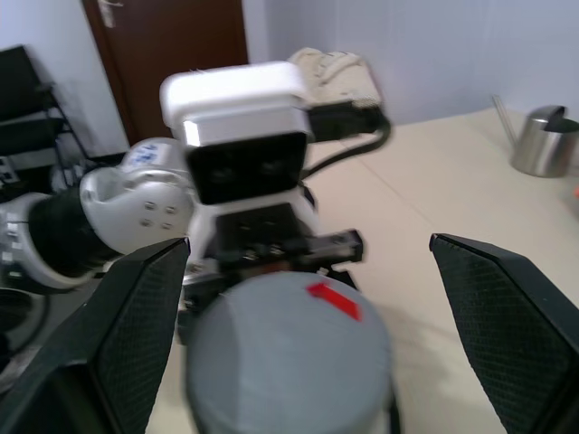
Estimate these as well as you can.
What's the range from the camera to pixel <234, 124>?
11.5 cm.
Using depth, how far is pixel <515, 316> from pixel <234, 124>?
9.1 cm.
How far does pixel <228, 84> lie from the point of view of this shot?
11.6 cm.
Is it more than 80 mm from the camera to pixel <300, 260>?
Yes.
